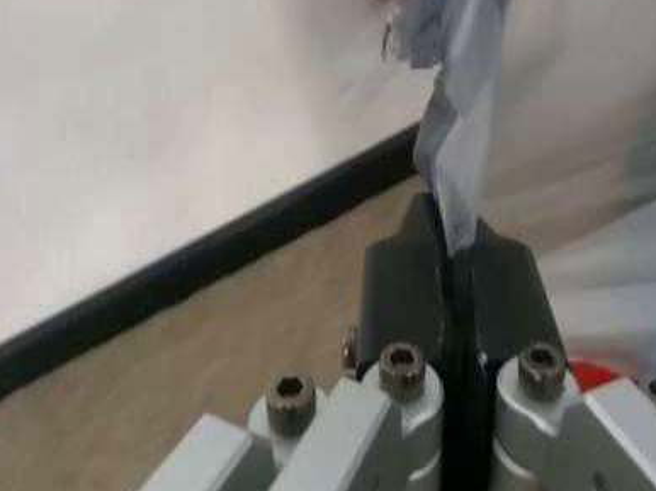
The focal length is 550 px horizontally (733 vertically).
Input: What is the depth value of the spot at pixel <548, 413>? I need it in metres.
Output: 0.08
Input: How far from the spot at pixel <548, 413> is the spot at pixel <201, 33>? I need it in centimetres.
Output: 37
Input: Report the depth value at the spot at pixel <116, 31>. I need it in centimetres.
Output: 38
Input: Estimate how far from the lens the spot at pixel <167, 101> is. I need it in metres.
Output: 0.43
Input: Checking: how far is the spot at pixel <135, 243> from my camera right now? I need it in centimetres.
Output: 51
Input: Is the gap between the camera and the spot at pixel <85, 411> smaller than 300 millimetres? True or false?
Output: false
